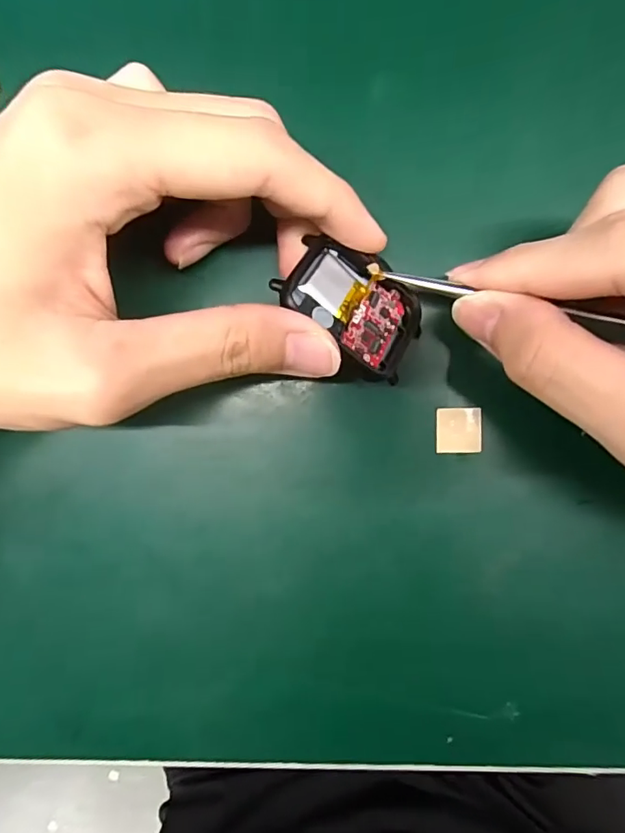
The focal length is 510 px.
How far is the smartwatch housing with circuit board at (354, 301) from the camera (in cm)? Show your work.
Edge pixels: (270, 280), (397, 380)
Physical size ≈ 5.2 cm
Apparent size = sqrt((397 - 270)^2 + (380 - 280)^2) = 162 px
Distance = focal length * physical size / apparent size = 510 * 5.2 / 162 = 16.4 cm
